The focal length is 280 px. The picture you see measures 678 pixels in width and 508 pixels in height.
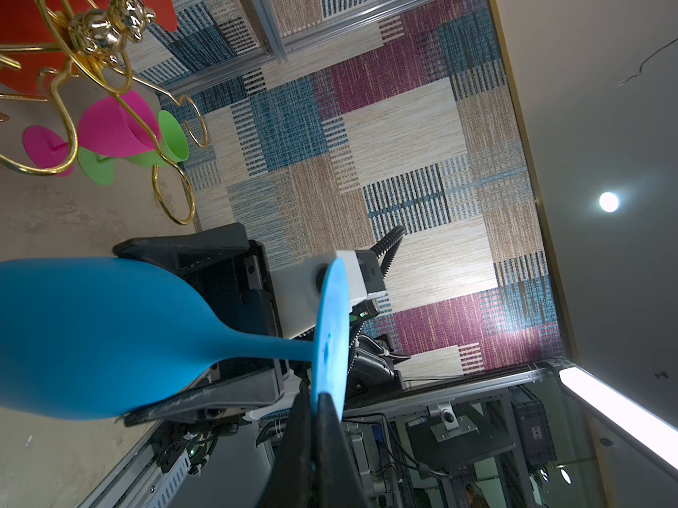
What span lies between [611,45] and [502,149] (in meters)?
1.460

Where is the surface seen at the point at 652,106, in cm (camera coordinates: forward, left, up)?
(149.8, -150.3, 66.9)

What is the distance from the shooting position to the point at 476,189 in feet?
2.667

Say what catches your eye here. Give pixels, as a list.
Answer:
- gold wire wine glass rack [96,35]

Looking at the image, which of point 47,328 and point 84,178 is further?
point 84,178

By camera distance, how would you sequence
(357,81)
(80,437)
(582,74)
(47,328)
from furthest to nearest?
(582,74) → (357,81) → (80,437) → (47,328)

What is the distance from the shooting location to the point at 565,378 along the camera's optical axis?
2.559 ft

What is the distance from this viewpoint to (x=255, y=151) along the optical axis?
2.726 feet

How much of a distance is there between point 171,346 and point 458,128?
2.829ft

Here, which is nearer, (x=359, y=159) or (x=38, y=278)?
(x=38, y=278)

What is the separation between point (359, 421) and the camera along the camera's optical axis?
2.790ft

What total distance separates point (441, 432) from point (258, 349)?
0.917 m

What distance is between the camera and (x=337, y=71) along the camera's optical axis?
798mm

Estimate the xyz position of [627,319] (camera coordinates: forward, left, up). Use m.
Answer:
(2.004, -1.826, -0.387)

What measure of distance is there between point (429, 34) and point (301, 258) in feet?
2.224

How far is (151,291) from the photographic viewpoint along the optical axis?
0.418 feet

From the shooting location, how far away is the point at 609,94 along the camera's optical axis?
166.9cm

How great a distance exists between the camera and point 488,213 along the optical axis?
81.9 centimetres
